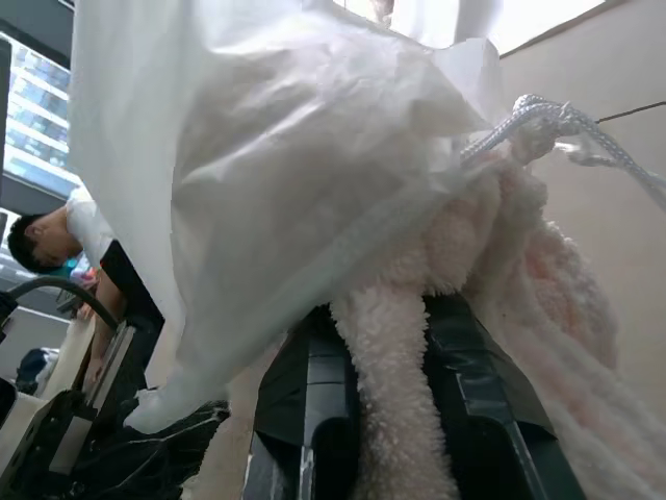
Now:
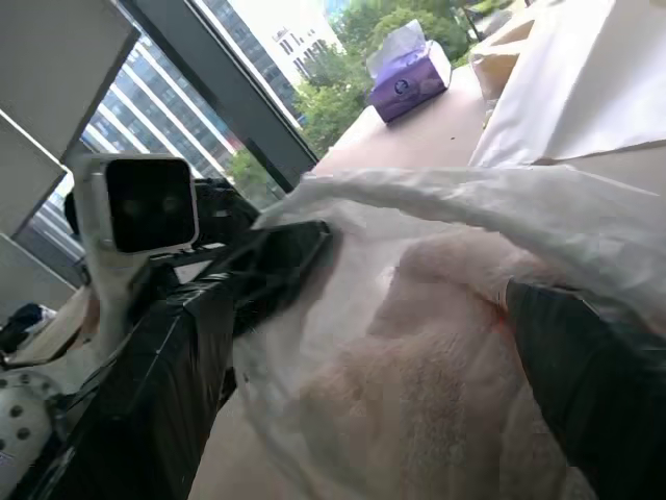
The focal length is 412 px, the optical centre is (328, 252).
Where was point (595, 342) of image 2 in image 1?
on the gripper
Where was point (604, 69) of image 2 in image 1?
out of view
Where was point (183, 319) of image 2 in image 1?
on the gripper
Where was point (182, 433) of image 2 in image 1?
on the gripper
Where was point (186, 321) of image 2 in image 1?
on the gripper
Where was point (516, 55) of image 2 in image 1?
out of view
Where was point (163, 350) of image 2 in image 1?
on the gripper
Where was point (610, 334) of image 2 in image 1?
on the gripper
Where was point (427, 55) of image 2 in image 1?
out of view
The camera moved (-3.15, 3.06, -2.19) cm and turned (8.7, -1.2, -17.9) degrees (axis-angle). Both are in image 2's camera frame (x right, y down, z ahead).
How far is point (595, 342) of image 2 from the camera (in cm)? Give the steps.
In image 1: it moves with the camera, so can't triangulate
Estimated depth ≈ 6.6 cm
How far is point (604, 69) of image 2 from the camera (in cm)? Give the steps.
In image 1: out of view, so can't triangulate
Estimated depth ≈ 31.3 cm
